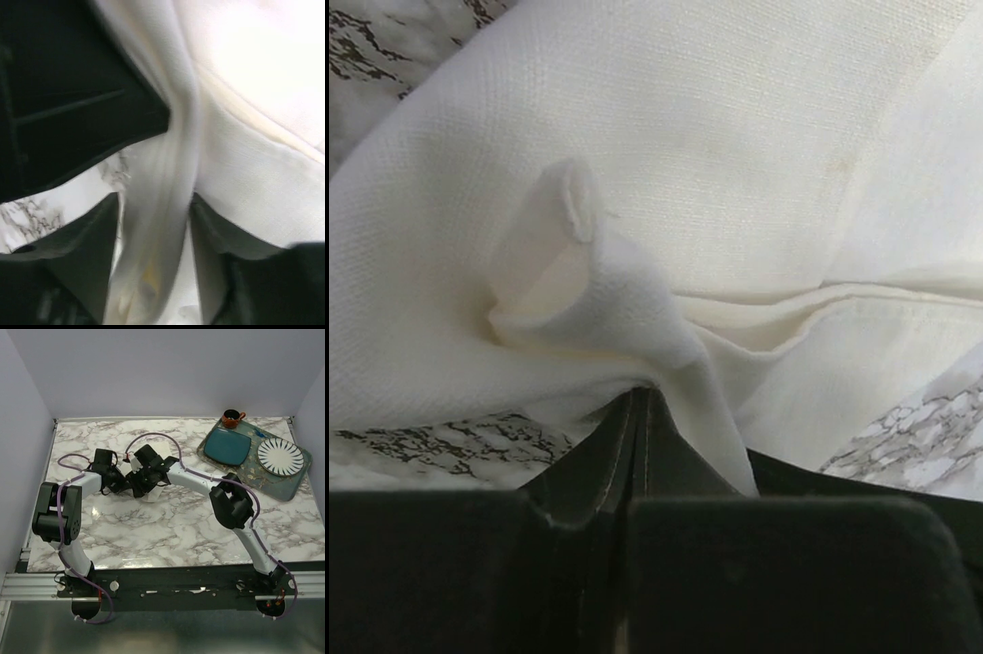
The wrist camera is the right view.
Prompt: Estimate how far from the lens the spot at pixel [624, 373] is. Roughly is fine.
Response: around 15 cm

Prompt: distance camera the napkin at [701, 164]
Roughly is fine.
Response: around 14 cm

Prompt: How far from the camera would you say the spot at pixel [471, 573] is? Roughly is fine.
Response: around 3 cm

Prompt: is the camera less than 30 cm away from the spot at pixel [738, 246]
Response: yes

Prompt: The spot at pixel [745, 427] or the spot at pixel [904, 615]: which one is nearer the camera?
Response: the spot at pixel [904, 615]

